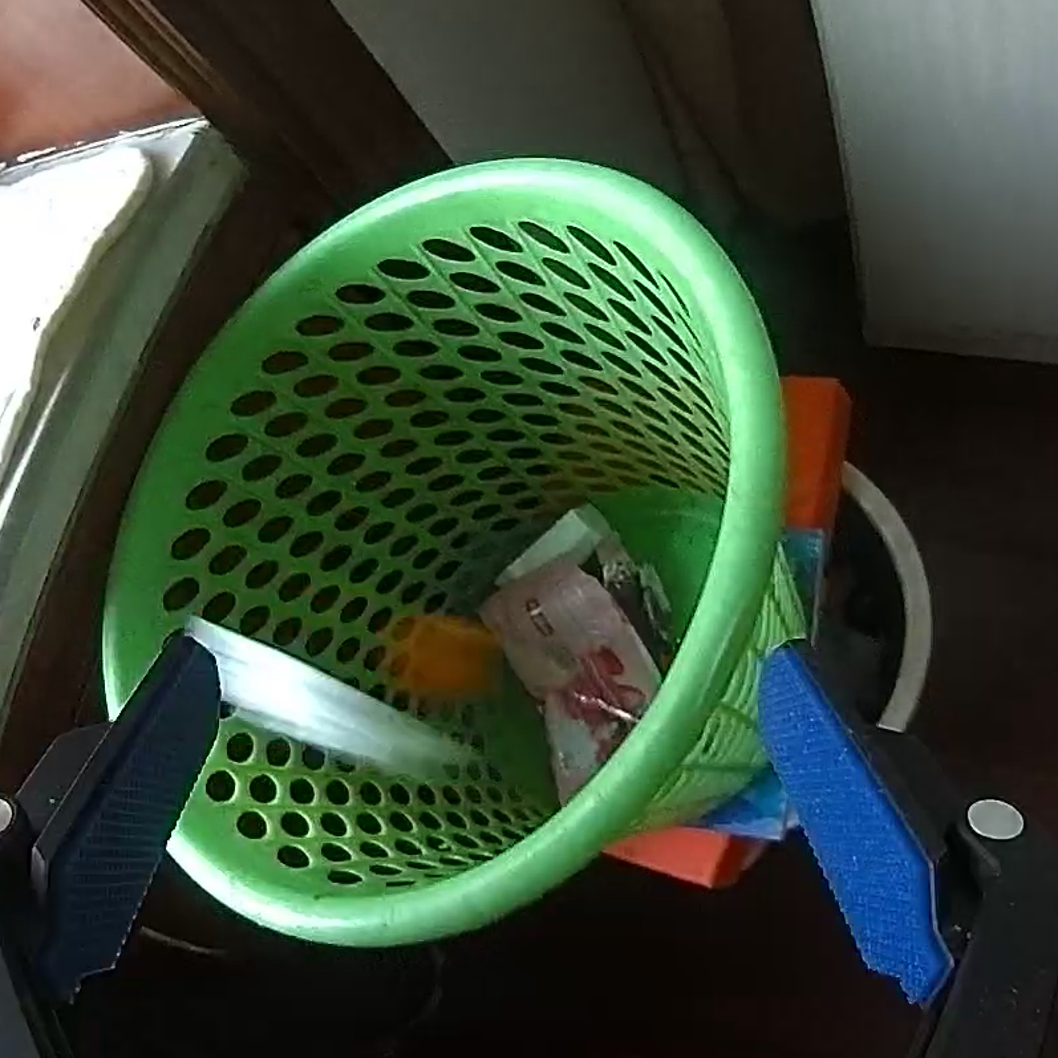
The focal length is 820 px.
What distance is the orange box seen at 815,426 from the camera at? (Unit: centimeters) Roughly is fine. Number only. 45
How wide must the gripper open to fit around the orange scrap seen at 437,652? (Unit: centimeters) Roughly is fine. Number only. 7
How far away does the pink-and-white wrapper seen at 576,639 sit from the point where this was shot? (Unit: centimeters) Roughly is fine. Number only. 42
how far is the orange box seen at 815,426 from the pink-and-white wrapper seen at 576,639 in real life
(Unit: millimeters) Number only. 185
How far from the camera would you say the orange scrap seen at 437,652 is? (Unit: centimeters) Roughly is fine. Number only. 42
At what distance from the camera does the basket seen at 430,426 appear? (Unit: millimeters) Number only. 412
